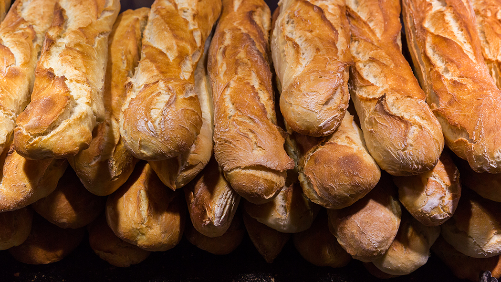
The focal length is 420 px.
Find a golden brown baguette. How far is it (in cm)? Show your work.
Pixel: (107, 135)
Endpoints: (97, 193), (132, 10)
Apparent span = √((132 - 97)² + (193 - 10)²) = 186 px
Physical span ≈ 18.0 cm
Distance from the camera = focal length · physical span / apparent span = 420 · 18.0 / 186 = 40.6 cm
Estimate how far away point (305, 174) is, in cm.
39.0
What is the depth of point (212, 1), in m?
0.490
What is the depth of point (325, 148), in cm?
38.5
